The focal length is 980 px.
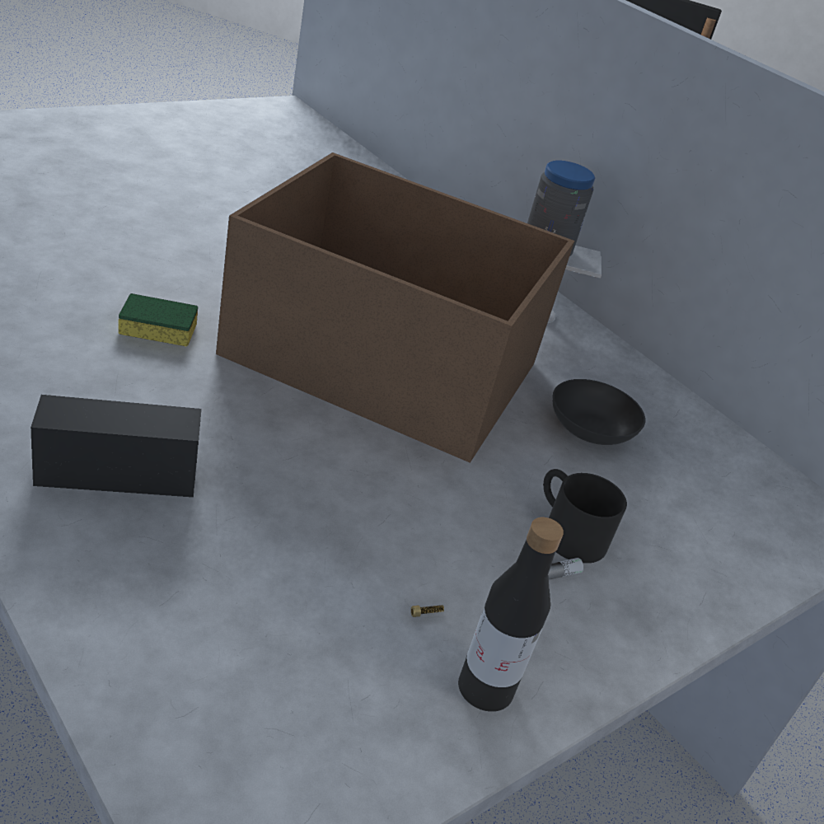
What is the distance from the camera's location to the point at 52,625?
38.37 inches

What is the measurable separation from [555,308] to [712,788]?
892mm

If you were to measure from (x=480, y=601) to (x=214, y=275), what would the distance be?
0.75m

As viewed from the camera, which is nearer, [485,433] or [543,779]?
[485,433]

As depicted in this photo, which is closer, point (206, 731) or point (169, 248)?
point (206, 731)

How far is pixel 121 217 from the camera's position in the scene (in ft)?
5.46

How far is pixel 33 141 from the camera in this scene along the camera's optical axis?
6.008 feet

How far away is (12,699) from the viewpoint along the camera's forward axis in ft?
5.22

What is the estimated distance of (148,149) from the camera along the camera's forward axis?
190.3cm

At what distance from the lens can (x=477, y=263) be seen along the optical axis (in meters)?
1.50

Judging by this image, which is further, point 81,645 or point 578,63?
point 578,63

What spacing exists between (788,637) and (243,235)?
1.04m

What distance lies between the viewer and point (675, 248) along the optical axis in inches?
60.79

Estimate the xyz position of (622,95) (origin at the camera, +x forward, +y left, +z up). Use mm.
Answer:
(1557, -336, 506)

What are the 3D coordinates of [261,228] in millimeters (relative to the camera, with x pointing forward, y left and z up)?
(1262, 195, 237)

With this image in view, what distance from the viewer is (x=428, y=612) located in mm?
1079

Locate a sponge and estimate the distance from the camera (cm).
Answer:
[157,320], 138.2 cm

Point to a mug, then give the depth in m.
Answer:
[578, 525], 1.170 m

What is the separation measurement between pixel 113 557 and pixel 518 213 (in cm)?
104.8
